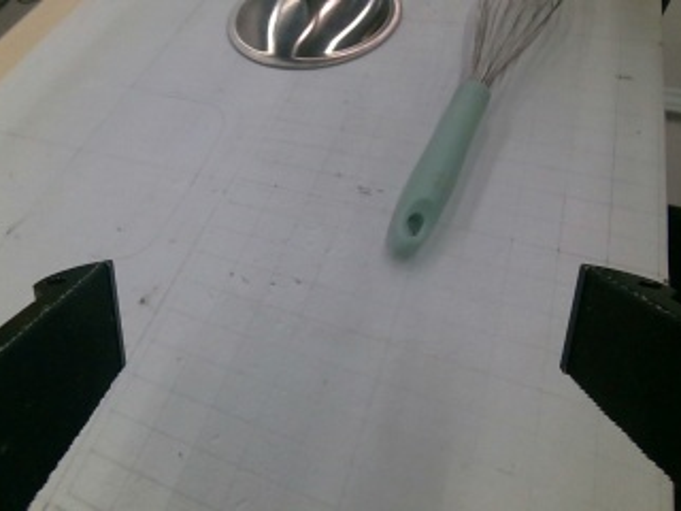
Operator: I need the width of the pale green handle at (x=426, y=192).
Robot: Somewhere near 2.3 cm.
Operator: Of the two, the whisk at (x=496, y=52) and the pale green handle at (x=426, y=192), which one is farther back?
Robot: The whisk.
